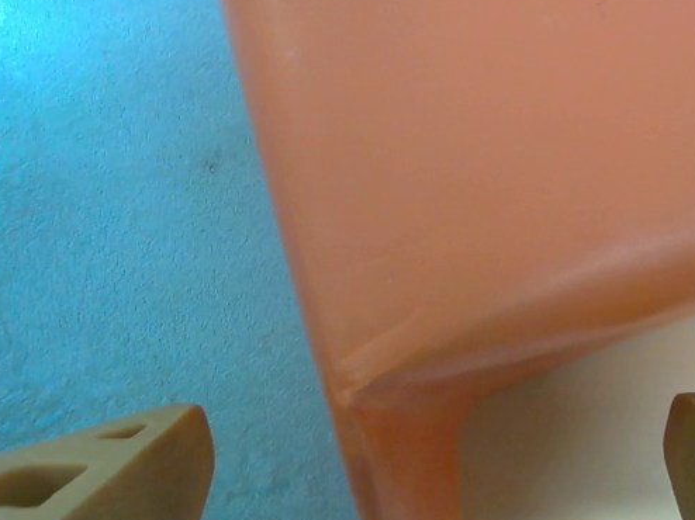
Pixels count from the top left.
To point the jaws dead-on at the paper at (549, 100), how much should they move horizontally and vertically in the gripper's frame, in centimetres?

Move 3.0cm to the right and 3.8cm up.

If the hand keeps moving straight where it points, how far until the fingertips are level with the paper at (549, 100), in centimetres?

Roughly 7.2cm ahead of the tips.

